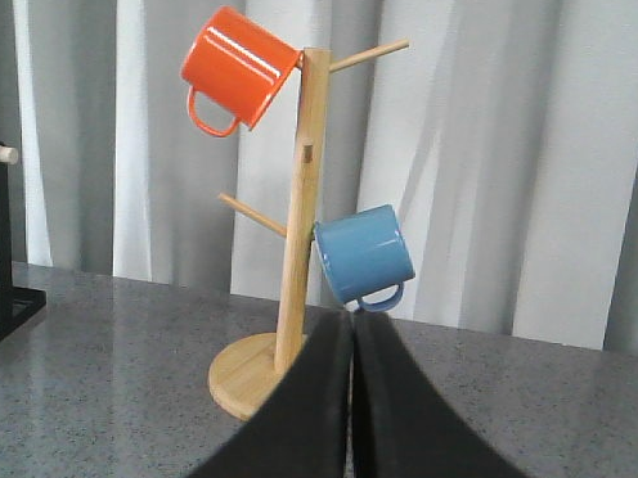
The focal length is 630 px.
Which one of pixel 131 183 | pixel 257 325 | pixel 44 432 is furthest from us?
pixel 131 183

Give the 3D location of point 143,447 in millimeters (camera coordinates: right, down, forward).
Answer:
(-128, 152, 482)

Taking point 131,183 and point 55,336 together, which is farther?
point 131,183

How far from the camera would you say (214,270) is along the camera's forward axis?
75.4cm

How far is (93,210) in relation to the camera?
0.76m

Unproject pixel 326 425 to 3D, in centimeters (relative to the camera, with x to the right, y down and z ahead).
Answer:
(0.1, 2.2, 7.7)

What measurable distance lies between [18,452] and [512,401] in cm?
39.8

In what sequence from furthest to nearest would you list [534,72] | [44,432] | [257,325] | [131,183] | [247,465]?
[131,183], [257,325], [534,72], [44,432], [247,465]

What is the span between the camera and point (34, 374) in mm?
556

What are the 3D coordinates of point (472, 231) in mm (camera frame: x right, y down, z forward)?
(162, -7, 653)

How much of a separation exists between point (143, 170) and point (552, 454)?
49.0 cm

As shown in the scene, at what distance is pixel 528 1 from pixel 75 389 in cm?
52.5

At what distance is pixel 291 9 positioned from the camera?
2.069 ft

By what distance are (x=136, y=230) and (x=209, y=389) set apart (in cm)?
24.8

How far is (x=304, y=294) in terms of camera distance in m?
0.54

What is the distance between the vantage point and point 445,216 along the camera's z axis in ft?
2.14

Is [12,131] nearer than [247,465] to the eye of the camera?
No

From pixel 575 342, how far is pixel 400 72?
34.1 centimetres

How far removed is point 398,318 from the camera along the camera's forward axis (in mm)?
697

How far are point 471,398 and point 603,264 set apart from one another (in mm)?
199

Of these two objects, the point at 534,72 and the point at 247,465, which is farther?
the point at 534,72

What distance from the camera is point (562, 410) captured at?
561 mm

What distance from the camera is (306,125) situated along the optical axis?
479 mm
